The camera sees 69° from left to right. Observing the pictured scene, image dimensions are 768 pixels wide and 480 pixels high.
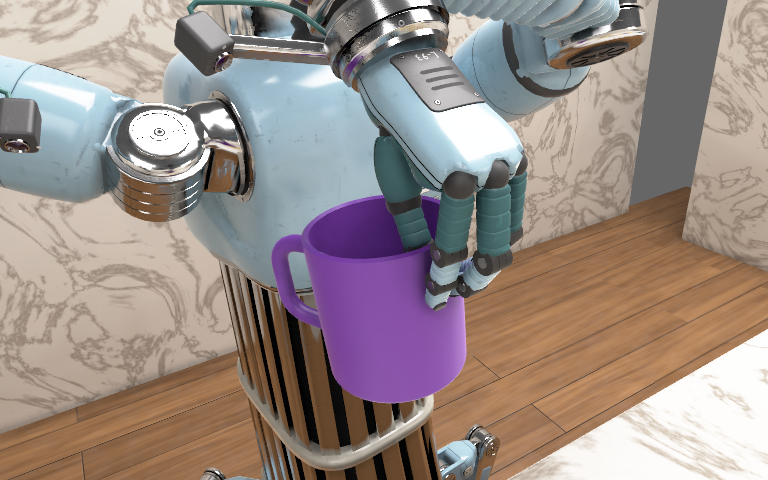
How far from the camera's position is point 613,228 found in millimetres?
2745

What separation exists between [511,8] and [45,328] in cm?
172.1

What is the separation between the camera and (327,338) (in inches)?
12.74

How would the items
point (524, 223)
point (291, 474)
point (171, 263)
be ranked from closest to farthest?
point (291, 474), point (171, 263), point (524, 223)

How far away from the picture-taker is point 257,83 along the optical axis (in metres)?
0.566

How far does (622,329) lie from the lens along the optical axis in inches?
78.68

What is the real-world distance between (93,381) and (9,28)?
1.056 m

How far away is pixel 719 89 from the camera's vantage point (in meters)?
2.275

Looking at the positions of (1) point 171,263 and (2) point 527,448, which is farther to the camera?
(1) point 171,263

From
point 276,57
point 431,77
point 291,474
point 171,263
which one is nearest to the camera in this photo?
point 431,77

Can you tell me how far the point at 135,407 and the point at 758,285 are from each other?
2.333 meters

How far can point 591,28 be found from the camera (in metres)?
0.488

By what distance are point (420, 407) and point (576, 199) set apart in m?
2.031

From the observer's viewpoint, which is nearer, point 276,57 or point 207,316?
point 276,57

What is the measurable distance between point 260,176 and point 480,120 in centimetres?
36.3

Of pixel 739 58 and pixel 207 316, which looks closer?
pixel 207 316

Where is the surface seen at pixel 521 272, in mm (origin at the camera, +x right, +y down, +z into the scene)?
(591, 140, 2406)

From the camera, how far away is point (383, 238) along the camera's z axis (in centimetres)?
36.5

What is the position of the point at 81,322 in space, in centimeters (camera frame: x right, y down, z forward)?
(-92.1, 25.1, 170.4)

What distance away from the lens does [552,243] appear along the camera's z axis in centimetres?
263.6

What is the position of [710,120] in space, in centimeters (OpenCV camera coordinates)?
(136.5, -50.0, 234.0)

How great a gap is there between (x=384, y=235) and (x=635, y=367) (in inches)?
67.35

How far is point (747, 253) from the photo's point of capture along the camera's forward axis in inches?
92.56
